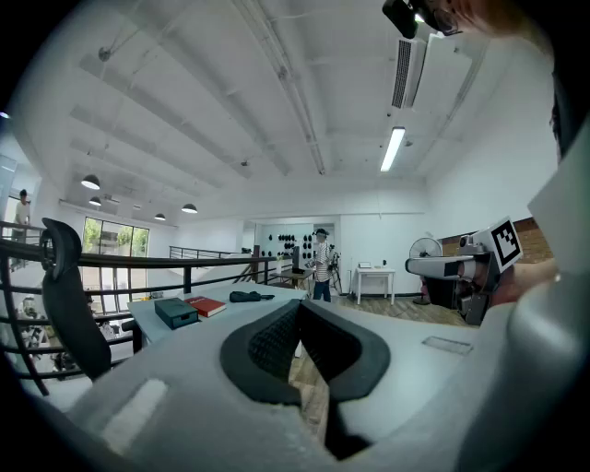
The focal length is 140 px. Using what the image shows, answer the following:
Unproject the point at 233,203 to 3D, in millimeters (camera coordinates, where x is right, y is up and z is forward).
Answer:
(-2410, 1093, 5000)

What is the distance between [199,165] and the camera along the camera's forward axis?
3702 mm

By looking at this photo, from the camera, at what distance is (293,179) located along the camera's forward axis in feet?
14.165

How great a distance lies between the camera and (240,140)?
3002 millimetres

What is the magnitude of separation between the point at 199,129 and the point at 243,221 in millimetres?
3434

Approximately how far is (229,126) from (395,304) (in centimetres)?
543.8

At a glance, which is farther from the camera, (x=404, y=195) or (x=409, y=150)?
(x=404, y=195)

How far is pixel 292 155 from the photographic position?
3.536m

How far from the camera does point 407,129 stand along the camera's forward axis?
5.775 feet

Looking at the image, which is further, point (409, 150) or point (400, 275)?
point (400, 275)

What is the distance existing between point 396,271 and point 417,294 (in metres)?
0.838

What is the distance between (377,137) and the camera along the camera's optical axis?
2.354 meters

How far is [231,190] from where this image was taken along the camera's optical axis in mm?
5145

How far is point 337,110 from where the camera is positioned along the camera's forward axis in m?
1.947

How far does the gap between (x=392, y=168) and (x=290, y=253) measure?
15.983 feet

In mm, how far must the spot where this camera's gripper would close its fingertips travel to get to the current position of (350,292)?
3759

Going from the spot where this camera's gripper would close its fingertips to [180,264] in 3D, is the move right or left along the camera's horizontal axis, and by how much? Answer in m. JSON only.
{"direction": "left", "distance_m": 0.970}

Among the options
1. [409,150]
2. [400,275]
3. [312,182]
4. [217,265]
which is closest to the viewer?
[217,265]

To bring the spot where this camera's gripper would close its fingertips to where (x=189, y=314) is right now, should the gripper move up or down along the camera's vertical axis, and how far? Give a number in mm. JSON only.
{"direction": "down", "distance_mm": 347}

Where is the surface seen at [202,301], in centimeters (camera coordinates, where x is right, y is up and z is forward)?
(-60.0, -44.7, 73.1)

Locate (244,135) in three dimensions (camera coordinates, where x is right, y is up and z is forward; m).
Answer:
(-1.245, 2.322, 2.829)

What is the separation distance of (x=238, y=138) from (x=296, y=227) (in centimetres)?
412.1

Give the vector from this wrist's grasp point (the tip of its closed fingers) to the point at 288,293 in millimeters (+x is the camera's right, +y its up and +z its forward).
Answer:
(-89, -529, 1130)

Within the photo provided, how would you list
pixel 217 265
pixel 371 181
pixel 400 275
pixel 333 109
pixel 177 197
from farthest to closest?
pixel 177 197 > pixel 371 181 > pixel 400 275 > pixel 333 109 > pixel 217 265

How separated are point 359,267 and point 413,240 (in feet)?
5.127

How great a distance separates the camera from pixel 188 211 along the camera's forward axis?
395.5 centimetres

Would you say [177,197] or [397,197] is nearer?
[397,197]
